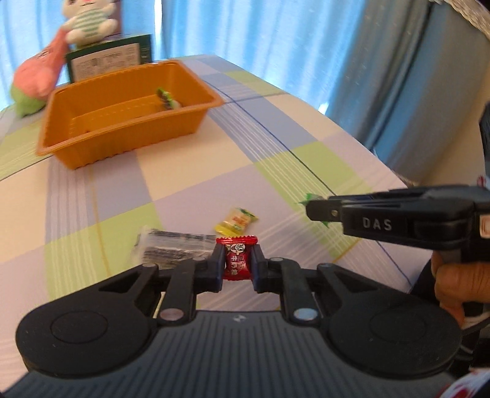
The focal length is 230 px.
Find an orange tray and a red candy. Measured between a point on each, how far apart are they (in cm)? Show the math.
Orange tray: pixel (97, 118), depth ≈ 34.8 cm
Red candy: pixel (237, 270), depth ≈ 13.8 cm
Difference across the image ≈ 32.3 cm
Depth difference = 34.8 - 13.8 = 21.0 cm
Straight-line distance = sqrt(difference across the image^2 + depth difference^2) = sqrt(32.3^2 + 21.0^2) = 38.5 cm
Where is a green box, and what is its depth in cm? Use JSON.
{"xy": [118, 53], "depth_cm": 37.2}
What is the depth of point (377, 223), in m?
0.111
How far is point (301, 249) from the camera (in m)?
0.235
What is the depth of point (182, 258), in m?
0.189
